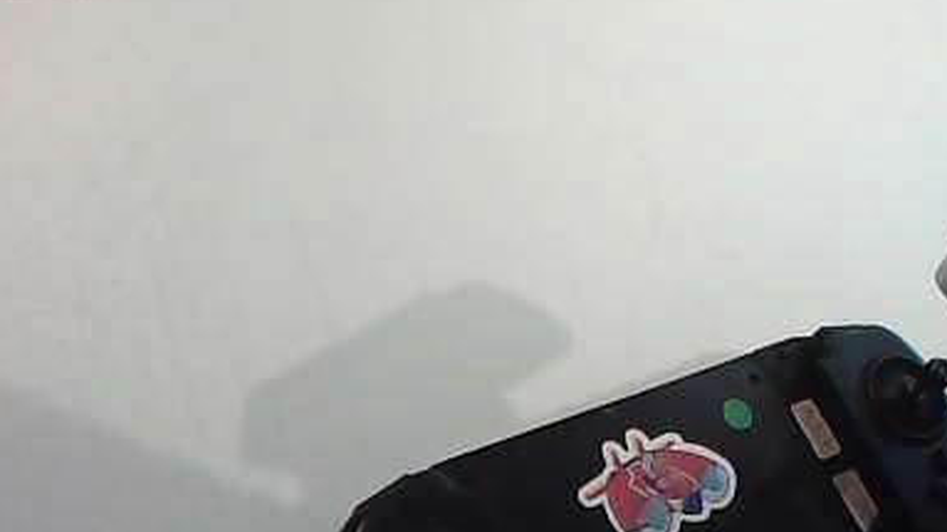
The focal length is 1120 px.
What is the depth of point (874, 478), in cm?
35.5
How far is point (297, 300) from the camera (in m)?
0.342
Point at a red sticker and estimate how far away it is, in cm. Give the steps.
Location: (656, 483)
Edges: (603, 462), (710, 515)
Size in pixels = √((710 - 603)² + (515 - 462)²) = 119 px
Real size ≈ 3.5 cm
Depth = focal length · real size / size in pixels = 1120 · 3.5 / 119 = 32.9 cm
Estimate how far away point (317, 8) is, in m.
0.389
